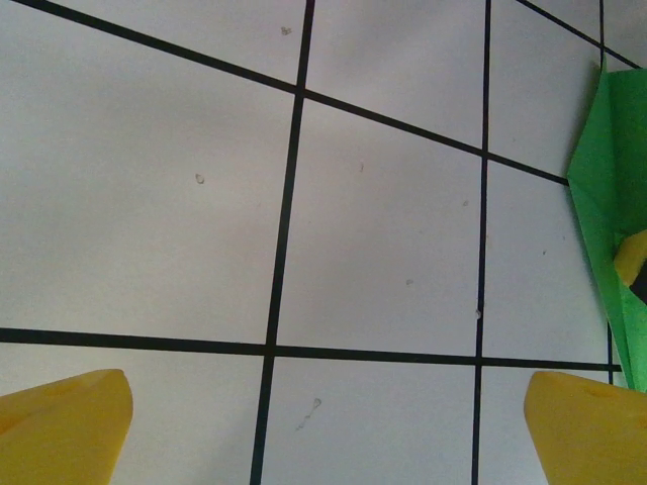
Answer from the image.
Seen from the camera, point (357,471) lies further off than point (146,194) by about 20 millimeters.
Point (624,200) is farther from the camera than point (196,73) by 98 millimeters.
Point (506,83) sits 212 millimeters from the camera.
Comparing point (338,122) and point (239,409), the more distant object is point (338,122).
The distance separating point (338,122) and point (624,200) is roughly 193 millimeters.
